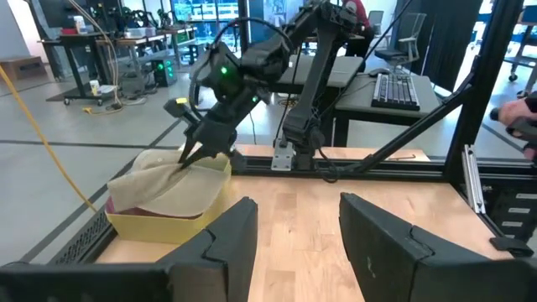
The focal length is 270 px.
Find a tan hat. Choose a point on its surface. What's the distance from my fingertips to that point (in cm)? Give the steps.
Where the fingertips would meet: at (295, 201), depth ≈ 11.0 cm
Tan hat: at (166, 191), depth ≈ 51.1 cm
Ahead = object depth - fingertip depth = 51.1 - 11.0 = 40.1 cm
Right of the fingertips ≈ -20.7 cm
Down from the fingertips ≈ 5.3 cm
Straight-line distance = sqrt(ahead^2 + right^2 + down^2) = sqrt(40.1^2 + (-20.7)^2 + 5.3^2) = 45.4 cm
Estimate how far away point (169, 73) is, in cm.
500.3
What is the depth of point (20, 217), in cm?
192.4
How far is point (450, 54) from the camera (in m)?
3.54
